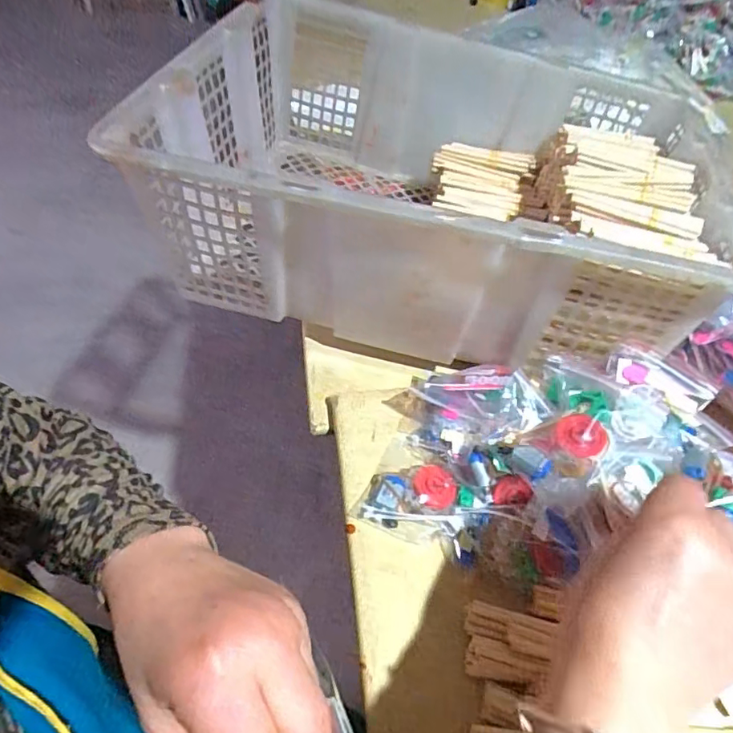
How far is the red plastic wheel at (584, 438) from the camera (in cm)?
36.4
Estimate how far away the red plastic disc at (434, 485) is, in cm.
39.9
